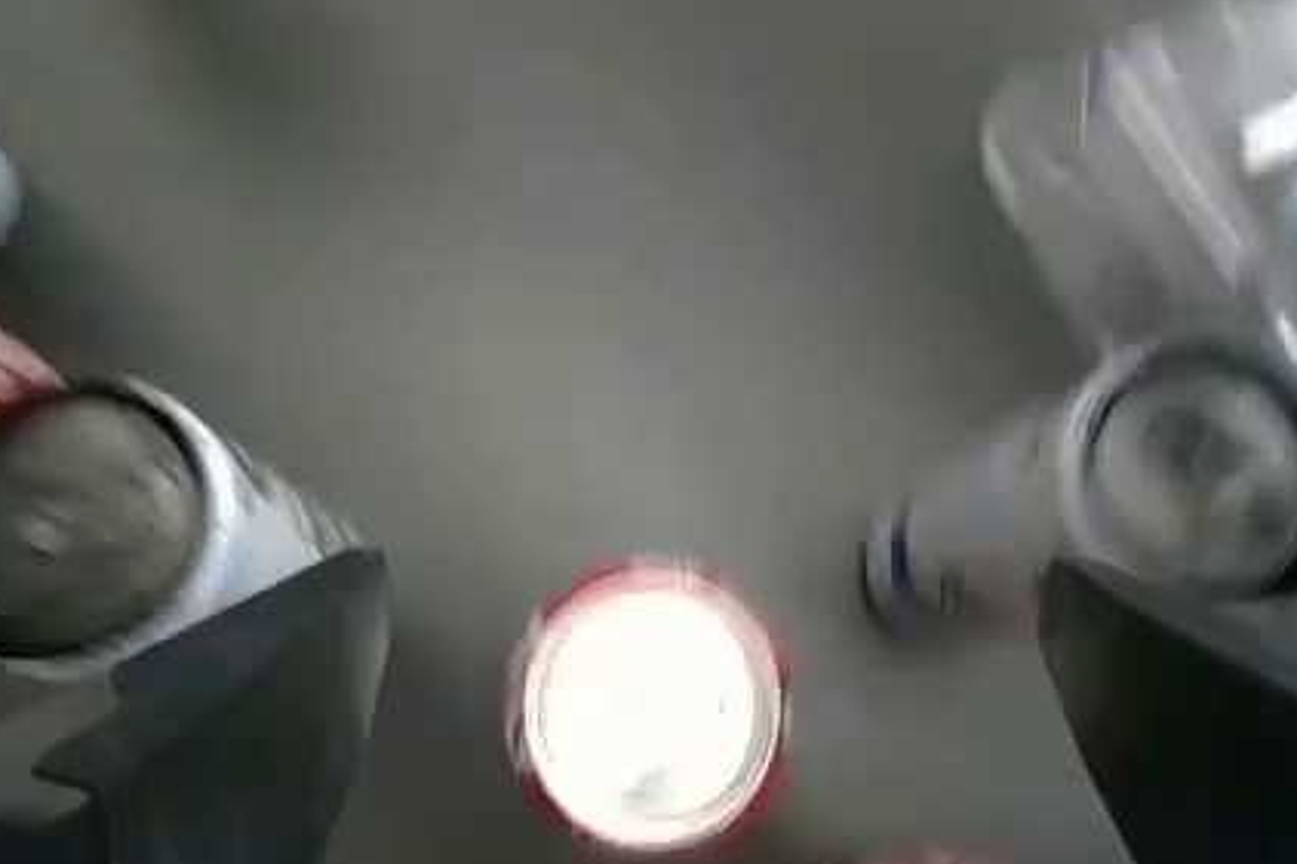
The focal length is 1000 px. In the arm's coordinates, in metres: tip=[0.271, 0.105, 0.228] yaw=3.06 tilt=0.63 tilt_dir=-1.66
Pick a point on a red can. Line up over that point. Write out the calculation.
Red can: pixel (646, 708)
Spot straight below the gripper: (673, 630)
Gap right in the picture ≈ -0.006 m
Gap up in the picture ≈ -0.017 m
Picture right, in the arm's axes = (cos(yaw), sin(yaw)) = (cos(3.06), sin(3.06)) = (-0.997, 0.082)
Picture up, in the arm's axes = (-sin(yaw), cos(yaw)) = (-0.082, -0.997)
Move = gap right × picture right + gap up × picture up = -0.006 × (-0.997, 0.082) + (-0.017) × (-0.082, -0.997) = (0.007, 0.016) m
New position = tip + move = (0.271, 0.105) + (0.007, 0.016) = (0.278, 0.121) m
Length of the move = √(0.007² + 0.016²) = 0.017 m
Lined up before the move (within 0.02 m)? 0.017 < 0.02, so yes
